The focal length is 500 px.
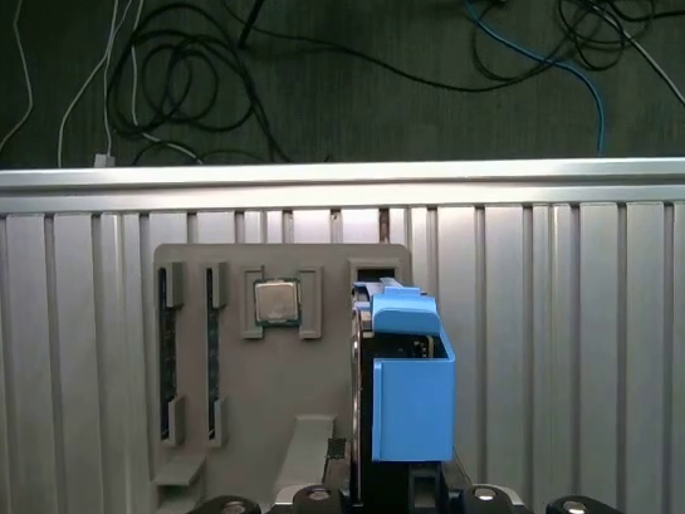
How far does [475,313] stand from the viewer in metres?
0.412

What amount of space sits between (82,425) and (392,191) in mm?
329

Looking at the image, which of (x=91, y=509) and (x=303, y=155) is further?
(x=303, y=155)

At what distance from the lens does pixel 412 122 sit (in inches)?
49.26

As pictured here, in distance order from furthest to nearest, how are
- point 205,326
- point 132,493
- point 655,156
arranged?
point 655,156
point 132,493
point 205,326

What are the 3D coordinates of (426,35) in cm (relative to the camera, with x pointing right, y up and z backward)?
(21.2, 55.6, -124.9)

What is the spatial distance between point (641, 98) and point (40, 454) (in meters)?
1.413

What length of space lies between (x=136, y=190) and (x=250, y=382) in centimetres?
18.6

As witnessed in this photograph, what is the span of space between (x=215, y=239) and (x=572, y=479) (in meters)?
0.365

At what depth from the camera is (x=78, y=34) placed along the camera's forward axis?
1.297 meters

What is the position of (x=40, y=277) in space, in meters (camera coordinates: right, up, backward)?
(-0.253, -0.017, -0.424)

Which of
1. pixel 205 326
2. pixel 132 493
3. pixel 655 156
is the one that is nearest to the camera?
pixel 205 326

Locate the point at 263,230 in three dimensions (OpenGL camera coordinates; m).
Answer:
(-0.065, 0.022, -0.417)

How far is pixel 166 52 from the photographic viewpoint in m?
1.281

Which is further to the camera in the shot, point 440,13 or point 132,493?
point 440,13

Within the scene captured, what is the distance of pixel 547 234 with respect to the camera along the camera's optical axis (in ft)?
1.340

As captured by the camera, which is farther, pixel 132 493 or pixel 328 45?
pixel 328 45

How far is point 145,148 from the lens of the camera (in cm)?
128.1

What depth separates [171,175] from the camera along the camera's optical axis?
419 millimetres

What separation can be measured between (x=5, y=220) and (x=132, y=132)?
935 mm

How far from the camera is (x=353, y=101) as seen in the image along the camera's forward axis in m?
1.255

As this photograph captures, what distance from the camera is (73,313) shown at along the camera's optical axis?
0.424 meters

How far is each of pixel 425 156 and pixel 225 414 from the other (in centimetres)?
97.7
